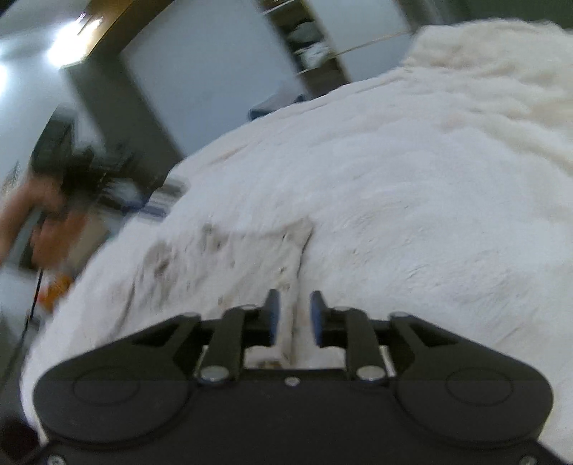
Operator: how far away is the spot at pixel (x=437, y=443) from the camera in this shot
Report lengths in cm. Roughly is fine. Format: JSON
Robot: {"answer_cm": 4}
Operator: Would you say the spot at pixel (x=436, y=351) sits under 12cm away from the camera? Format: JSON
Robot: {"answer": true}
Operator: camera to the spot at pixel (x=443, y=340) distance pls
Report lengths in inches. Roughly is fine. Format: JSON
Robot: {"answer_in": 3}
